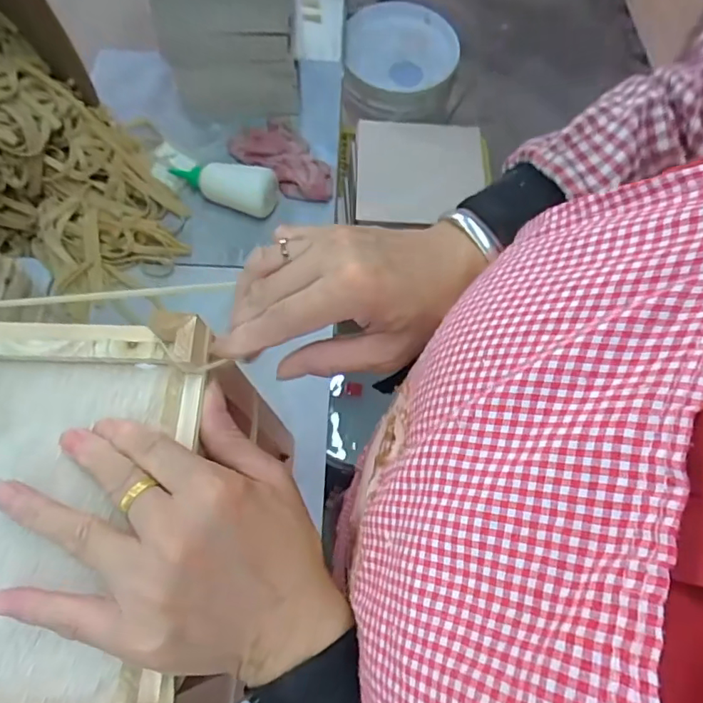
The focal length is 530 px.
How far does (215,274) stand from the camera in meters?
0.723

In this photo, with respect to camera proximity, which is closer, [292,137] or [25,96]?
[25,96]

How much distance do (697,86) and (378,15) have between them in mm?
1323

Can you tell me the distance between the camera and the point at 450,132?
0.799 metres

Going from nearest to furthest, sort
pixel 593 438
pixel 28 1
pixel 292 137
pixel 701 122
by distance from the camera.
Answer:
pixel 593 438 < pixel 701 122 < pixel 28 1 < pixel 292 137

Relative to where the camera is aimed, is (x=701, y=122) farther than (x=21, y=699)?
Yes

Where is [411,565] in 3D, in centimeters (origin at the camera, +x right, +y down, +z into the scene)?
(1.9, 6.7, 16.5)

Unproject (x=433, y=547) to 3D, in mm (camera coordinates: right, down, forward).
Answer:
(25, 59, 159)

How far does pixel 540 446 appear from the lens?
149 mm

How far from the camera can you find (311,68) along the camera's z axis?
86.8 centimetres

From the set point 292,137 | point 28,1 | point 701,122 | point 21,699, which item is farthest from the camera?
point 292,137

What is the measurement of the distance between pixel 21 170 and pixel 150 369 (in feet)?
1.797

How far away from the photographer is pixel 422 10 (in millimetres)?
1400

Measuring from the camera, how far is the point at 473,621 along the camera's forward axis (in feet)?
0.463

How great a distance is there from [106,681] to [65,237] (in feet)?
2.031

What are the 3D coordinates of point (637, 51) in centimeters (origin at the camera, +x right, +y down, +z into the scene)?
(97.9, -102.8, 181.2)

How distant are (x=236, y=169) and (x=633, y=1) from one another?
69.98 inches

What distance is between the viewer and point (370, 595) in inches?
7.34

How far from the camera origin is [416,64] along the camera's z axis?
1342mm

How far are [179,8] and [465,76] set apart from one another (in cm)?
123.1

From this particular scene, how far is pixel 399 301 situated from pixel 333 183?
0.555 m

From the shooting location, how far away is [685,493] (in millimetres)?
118

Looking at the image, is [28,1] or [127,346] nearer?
[127,346]
